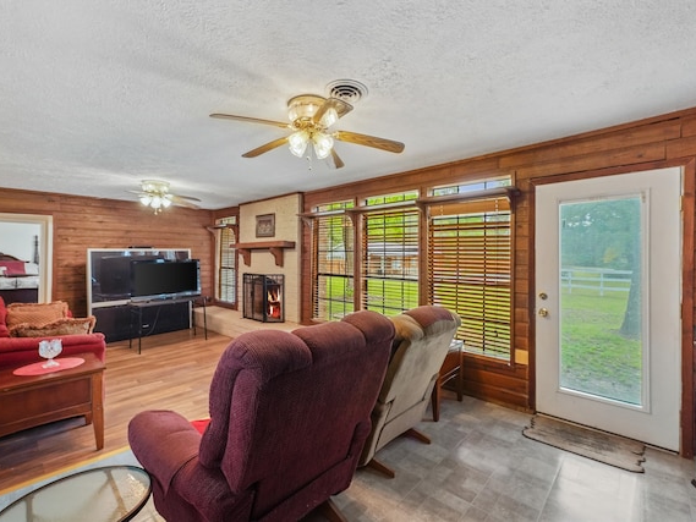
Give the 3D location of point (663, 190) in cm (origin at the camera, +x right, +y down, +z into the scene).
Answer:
(221, -50, 234)

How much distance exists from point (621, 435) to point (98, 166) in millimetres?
5515

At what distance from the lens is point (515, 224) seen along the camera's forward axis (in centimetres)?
305

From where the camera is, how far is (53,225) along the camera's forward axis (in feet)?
17.6

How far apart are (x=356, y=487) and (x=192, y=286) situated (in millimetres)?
5012

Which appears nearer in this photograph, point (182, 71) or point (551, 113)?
point (182, 71)

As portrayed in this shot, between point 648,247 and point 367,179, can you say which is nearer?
point 648,247

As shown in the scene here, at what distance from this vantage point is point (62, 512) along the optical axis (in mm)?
1472

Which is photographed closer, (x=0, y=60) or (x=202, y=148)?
(x=0, y=60)

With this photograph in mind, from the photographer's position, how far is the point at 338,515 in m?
1.74

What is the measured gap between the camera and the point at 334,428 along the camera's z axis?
1480mm

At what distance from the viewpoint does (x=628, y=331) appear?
2513 millimetres

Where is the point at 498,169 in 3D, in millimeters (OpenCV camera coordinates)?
(1430, -870, 3207)

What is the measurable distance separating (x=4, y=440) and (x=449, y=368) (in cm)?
356

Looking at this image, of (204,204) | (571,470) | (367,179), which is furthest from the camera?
(204,204)

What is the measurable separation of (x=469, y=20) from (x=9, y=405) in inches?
141

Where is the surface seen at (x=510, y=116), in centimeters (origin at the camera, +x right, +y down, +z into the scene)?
(117, -103, 241)

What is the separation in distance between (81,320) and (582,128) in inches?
178

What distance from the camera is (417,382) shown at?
2.18m

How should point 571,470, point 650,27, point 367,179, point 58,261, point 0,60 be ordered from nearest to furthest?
point 650,27, point 0,60, point 571,470, point 367,179, point 58,261

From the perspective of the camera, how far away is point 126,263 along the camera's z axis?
563 centimetres

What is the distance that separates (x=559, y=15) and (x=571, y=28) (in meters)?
0.14

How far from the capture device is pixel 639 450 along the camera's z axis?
2347 millimetres
